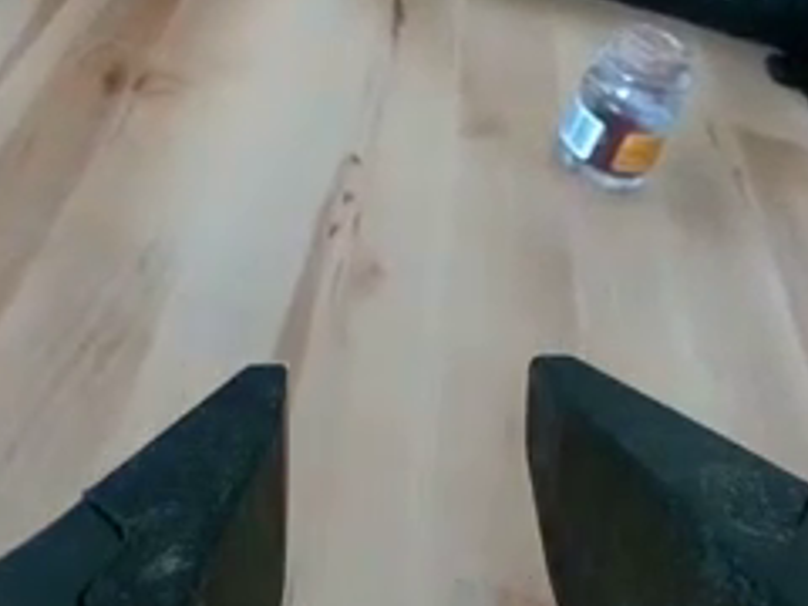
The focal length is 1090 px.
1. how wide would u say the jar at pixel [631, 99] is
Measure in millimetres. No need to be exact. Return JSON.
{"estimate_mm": 40}
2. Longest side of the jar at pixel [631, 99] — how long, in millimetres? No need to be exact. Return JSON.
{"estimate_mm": 66}
